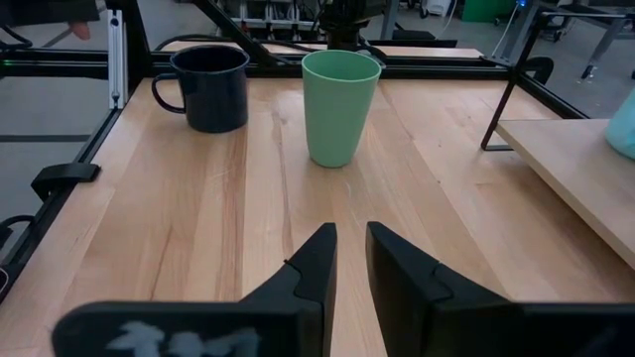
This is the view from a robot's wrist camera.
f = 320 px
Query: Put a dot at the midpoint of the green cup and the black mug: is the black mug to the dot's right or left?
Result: left
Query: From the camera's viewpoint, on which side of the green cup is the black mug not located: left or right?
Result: right
